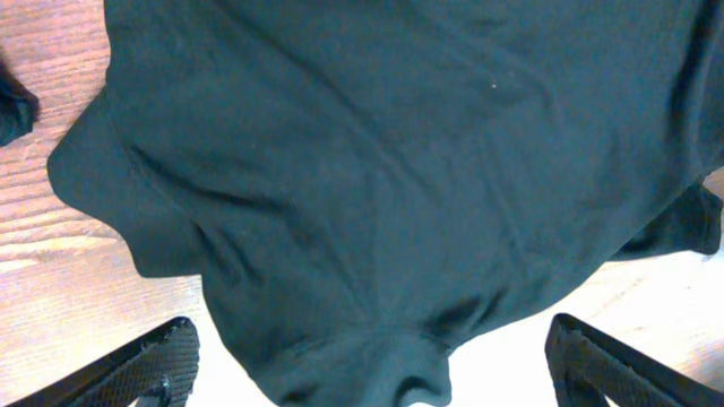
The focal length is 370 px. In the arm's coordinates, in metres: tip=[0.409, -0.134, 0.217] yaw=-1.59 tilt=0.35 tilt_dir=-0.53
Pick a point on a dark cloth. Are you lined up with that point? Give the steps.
Dark cloth: pixel (385, 170)
Where the gripper would land: (316, 204)
Gap right in the image ~ 0.058 m
Gap up in the image ~ 0.029 m
Image right, in the arm's axes = (cos(yaw), sin(yaw)) = (cos(-1.59), sin(-1.59)) = (-0.019, -1.000)
Image up, in the arm's axes = (-sin(yaw), cos(yaw)) = (1.000, -0.019)
Move = gap right * image right + gap up * image up = 0.058 * (-0.019, -1.000) + 0.029 * (1.000, -0.019) = (0.028, -0.059) m
Target = tip + move = (0.409, -0.134) + (0.028, -0.059) = (0.437, -0.193) m
Distance to move = sqrt(0.028**2 + (-0.059)**2) = 0.065 m
Lined up (within 0.02 m)? 0.065 >= 0.02, so no
